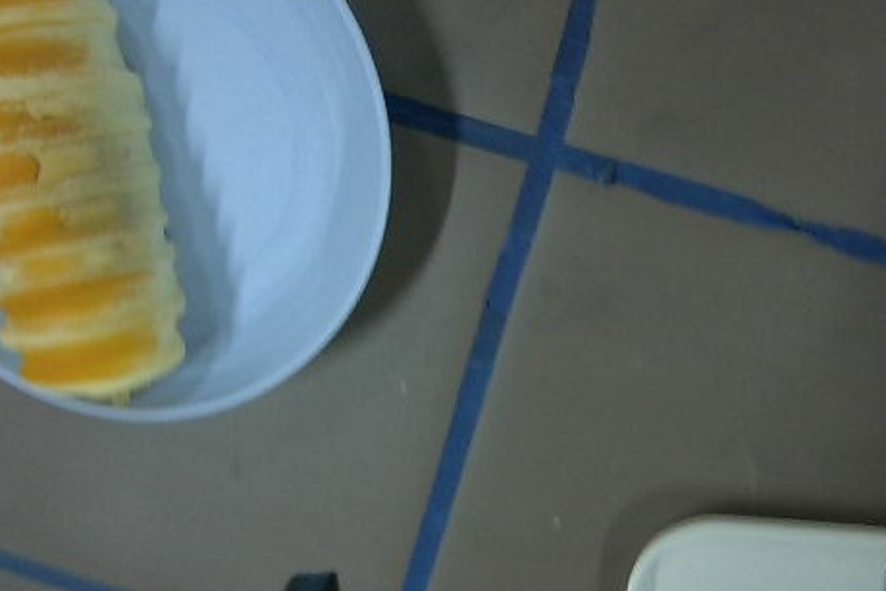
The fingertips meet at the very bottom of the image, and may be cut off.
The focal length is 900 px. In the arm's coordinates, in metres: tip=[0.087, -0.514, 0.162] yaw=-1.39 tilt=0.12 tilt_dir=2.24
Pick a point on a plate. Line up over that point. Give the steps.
Plate: pixel (239, 35)
Where the gripper would land: (626, 345)
Error right in the picture ≈ -0.136 m
Error up in the picture ≈ 0.114 m
Picture right, in the arm's axes = (cos(yaw), sin(yaw)) = (cos(-1.39), sin(-1.39)) = (0.180, -0.984)
Picture up, in the arm's axes = (-sin(yaw), cos(yaw)) = (0.984, 0.180)
Move = error right × picture right + error up × picture up = -0.136 × (0.180, -0.984) + 0.114 × (0.984, 0.180) = (0.088, 0.154) m
New position = tip + move = (0.087, -0.514) + (0.088, 0.154) = (0.175, -0.360) m
Distance to move = √(0.088² + 0.154²) = 0.177 m
Lined up before moving (within 0.02 m)? 0.177 ≥ 0.02, so no
